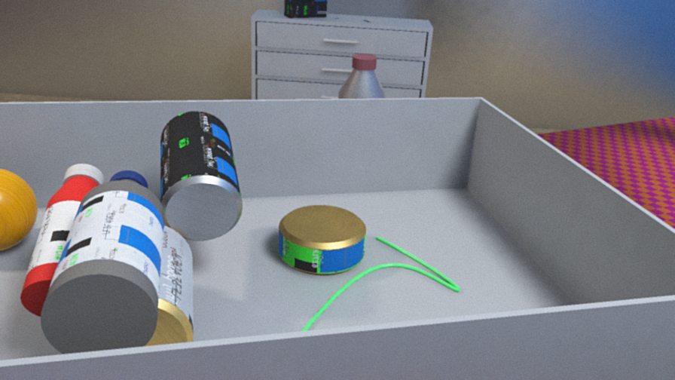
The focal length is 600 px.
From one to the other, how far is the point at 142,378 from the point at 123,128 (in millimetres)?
398

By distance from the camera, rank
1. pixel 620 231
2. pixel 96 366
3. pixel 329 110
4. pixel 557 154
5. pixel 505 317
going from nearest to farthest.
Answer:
1. pixel 96 366
2. pixel 505 317
3. pixel 620 231
4. pixel 557 154
5. pixel 329 110

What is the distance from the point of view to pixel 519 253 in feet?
2.03

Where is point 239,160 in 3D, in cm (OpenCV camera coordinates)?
(-11.1, -3.4, 67.6)

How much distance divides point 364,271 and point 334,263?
0.104 ft

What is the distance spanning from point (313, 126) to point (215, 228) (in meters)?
0.22

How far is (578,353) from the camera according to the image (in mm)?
351

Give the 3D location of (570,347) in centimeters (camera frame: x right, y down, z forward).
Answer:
(13.5, 9.1, 34.7)

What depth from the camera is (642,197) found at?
30.30 inches

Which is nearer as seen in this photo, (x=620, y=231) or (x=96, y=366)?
(x=96, y=366)

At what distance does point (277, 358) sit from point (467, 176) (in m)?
0.50

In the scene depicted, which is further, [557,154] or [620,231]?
[557,154]

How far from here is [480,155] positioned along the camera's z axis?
71.6cm

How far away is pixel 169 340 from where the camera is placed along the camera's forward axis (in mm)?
411

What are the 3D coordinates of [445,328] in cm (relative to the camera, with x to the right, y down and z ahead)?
(5.8, 7.4, 32.0)

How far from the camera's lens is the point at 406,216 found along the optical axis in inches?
26.73

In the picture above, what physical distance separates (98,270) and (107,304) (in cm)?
2.0

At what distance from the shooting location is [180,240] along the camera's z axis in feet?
1.60

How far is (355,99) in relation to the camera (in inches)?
26.61

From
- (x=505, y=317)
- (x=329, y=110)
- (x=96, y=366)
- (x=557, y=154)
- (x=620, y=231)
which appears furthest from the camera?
(x=329, y=110)

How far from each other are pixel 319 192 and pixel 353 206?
4.8cm

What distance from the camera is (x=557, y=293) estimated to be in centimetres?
55.6

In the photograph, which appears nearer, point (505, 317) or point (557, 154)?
point (505, 317)
